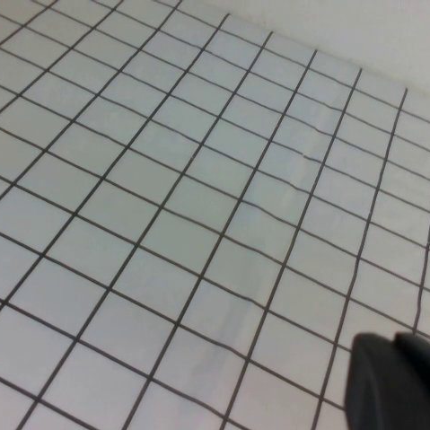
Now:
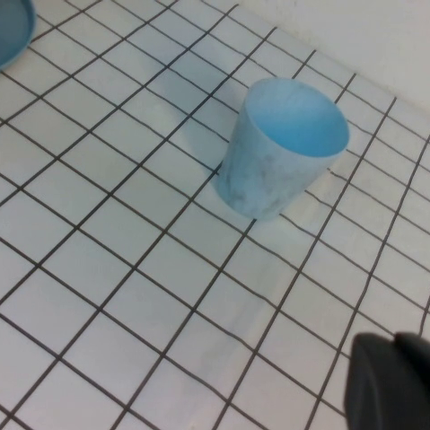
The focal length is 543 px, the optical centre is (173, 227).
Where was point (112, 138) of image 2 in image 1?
[70, 154]
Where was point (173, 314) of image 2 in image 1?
[156, 332]
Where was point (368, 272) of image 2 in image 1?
[355, 255]
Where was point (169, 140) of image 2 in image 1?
[130, 147]
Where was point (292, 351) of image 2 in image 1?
[286, 352]
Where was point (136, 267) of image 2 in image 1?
[111, 287]
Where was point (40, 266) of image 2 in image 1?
[7, 302]
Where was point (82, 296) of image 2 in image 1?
[56, 328]
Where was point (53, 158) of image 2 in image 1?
[9, 184]
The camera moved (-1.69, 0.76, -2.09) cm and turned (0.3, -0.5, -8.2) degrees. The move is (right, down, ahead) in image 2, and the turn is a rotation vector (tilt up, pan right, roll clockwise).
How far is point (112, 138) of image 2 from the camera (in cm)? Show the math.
Same point in image 1: (70, 154)
Lens distortion: small
Corrected for the turn = (70, 154) rotated by (-0.3, 0.5, 8.2) degrees = (86, 143)
Shift in x = 86 - 112 = -26 px
Pixels from centre = 86 - 173 = -87 px
Depth = (focal length * move right - pixels from centre * move ahead) / shift = (543 * (-1.69) - (-87) * (-2.09)) / (-26) = (-917.67 - 181.83) / (-26) = -1099.5 / (-26) = 42.3 cm
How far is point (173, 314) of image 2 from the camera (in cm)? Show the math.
Same point in image 1: (156, 332)
Lens distortion: small
Corrected for the turn = (156, 332) rotated by (-0.3, 0.5, 8.2) degrees = (146, 332)
Shift in x = 146 - 173 = -27 px
Pixels from centre = 146 - 173 = -27 px
Depth = (focal length * move right - pixels from centre * move ahead) / shift = (543 * (-1.69) - (-27) * (-2.09)) / (-27) = (-917.67 - 56.43) / (-27) = -974.1 / (-27) = 36.1 cm
